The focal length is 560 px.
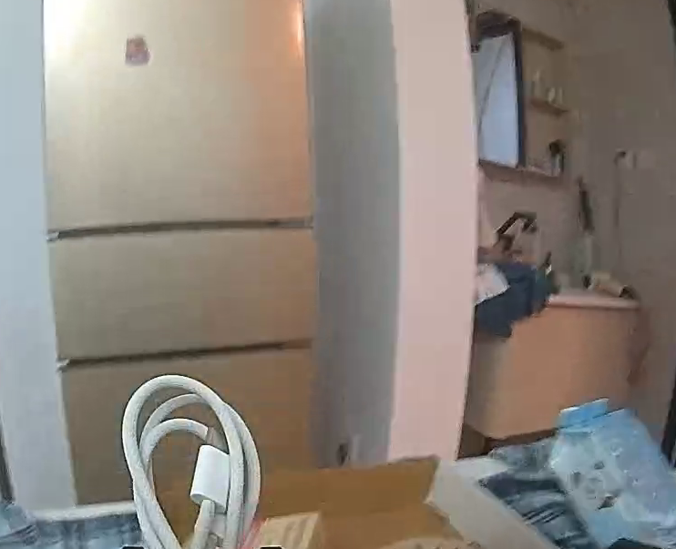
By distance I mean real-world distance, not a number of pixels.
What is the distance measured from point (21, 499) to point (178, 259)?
3.176ft

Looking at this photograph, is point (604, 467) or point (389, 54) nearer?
point (604, 467)

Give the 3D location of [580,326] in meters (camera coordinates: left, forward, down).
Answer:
(-0.758, 1.626, 0.115)

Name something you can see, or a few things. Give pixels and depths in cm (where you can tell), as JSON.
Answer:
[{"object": "coiled white cable", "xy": [193, 479]}, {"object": "box", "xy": [485, 533]}, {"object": "tissue pack", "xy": [626, 479], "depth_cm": 16.6}]

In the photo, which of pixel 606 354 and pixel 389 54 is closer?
pixel 389 54

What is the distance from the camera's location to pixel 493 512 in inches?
14.38

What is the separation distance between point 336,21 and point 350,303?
83.5 cm

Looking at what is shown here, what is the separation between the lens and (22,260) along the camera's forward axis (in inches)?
52.74

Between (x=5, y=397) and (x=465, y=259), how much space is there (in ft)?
4.268

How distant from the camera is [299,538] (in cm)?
28.5

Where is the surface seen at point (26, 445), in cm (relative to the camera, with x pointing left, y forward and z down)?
(88.0, 135.9, 46.5)

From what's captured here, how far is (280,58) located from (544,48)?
4.851ft

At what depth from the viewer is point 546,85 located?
208.1 centimetres

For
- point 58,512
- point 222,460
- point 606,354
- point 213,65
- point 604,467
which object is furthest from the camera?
point 606,354

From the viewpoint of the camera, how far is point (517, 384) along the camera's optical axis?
153.9 centimetres

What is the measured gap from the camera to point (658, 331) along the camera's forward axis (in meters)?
1.884

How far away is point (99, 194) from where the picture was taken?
0.961 m

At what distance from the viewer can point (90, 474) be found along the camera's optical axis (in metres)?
0.978
